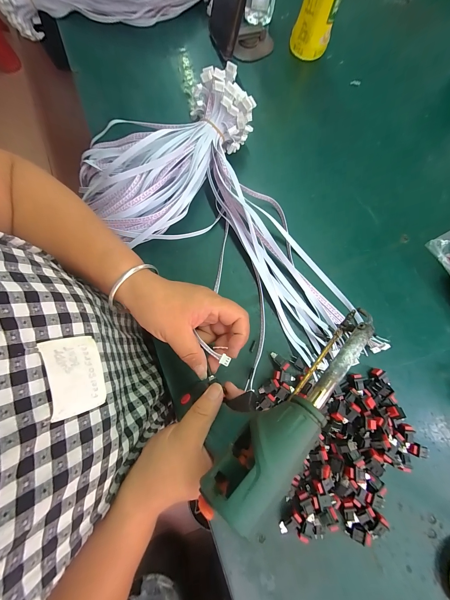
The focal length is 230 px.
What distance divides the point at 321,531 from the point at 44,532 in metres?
0.265

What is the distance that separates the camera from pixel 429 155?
0.382 metres

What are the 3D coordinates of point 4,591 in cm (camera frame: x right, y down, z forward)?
(-11.6, 15.3, 12.2)

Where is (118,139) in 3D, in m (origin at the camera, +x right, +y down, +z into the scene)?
(-0.158, -0.239, 0.344)

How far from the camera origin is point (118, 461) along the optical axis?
0.192 metres

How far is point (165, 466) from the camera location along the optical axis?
0.182 meters

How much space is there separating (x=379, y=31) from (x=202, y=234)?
0.515 meters

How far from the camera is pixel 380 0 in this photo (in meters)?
0.432

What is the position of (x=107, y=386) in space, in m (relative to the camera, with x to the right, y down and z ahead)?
(-0.102, 0.075, 0.201)

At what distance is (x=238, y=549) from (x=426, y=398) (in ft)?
0.938

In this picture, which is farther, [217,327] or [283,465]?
[217,327]

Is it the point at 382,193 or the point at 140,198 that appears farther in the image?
the point at 382,193

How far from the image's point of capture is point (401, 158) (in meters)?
0.375

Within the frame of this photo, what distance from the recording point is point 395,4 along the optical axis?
43.0 centimetres

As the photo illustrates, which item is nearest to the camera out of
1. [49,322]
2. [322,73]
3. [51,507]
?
[51,507]

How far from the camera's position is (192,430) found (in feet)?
0.611

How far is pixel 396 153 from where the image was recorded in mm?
375

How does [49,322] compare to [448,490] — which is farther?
[448,490]

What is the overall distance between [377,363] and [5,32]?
2.294 meters

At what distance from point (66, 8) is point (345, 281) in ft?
2.173

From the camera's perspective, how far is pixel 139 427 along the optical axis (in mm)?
228

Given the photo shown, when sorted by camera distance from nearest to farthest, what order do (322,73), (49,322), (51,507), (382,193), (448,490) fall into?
(51,507) < (49,322) < (448,490) < (382,193) < (322,73)

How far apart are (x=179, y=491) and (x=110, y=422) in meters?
0.076
